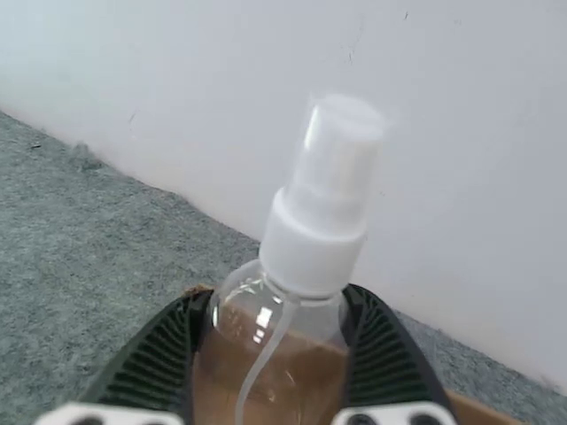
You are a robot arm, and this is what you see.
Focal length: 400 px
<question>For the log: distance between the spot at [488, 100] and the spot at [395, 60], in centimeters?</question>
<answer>6</answer>
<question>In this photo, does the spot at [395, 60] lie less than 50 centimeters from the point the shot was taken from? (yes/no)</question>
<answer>yes</answer>
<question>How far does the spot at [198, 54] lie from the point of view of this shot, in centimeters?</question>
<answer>32</answer>
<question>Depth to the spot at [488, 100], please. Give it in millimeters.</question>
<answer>251</answer>
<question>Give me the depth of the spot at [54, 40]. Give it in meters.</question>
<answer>0.38</answer>
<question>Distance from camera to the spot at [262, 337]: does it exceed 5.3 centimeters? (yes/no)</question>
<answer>yes</answer>
